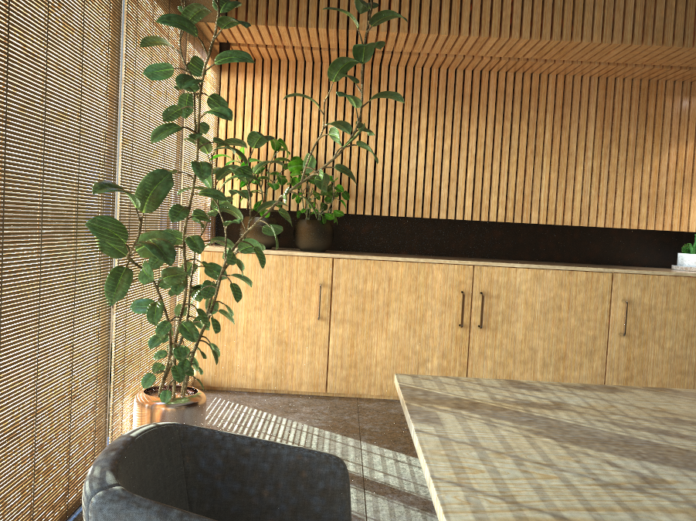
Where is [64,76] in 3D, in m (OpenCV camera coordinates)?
(-1.24, -0.81, 2.99)

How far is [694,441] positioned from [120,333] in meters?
3.02

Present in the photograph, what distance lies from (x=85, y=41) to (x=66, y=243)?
96 cm

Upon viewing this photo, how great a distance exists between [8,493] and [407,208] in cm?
459

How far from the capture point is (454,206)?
6596mm

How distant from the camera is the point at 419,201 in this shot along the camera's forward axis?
260 inches

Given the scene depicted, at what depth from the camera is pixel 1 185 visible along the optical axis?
2.49 meters

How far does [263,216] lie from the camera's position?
4073 mm

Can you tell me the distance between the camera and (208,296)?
166 inches

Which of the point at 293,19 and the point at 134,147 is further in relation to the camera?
the point at 293,19

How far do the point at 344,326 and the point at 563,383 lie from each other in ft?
11.1

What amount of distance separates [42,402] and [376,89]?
4527 millimetres

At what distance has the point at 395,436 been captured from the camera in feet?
16.5

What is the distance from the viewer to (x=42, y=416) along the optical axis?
296cm

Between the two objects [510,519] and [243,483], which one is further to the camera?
[243,483]

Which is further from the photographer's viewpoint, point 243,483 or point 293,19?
point 293,19

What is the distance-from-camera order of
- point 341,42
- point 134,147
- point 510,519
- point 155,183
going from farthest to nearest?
point 341,42, point 134,147, point 155,183, point 510,519

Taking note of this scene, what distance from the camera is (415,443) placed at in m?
1.98

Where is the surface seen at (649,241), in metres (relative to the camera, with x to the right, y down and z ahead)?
(2.99, -0.19, 6.83)

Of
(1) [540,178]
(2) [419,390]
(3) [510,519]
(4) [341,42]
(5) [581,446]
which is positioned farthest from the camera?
(1) [540,178]

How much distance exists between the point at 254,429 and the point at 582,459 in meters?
3.49

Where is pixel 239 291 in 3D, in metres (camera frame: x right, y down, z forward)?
(-0.65, 0.19, 4.13)

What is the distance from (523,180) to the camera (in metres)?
6.59
